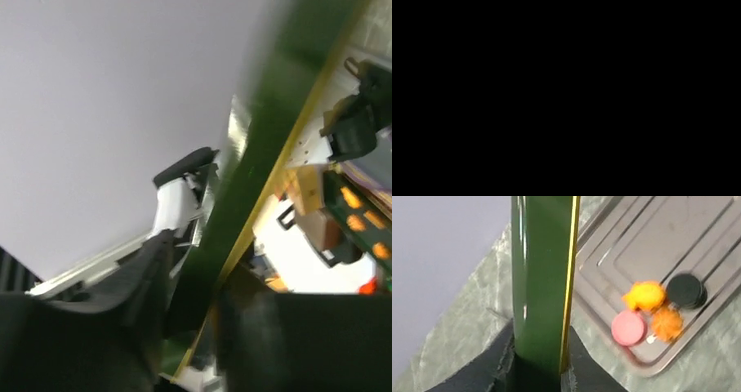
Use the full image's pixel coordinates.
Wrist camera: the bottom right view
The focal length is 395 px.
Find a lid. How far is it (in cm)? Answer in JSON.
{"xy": [544, 221], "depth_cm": 9.2}
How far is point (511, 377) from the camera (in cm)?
9.6
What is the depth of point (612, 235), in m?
0.606
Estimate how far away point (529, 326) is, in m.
0.100
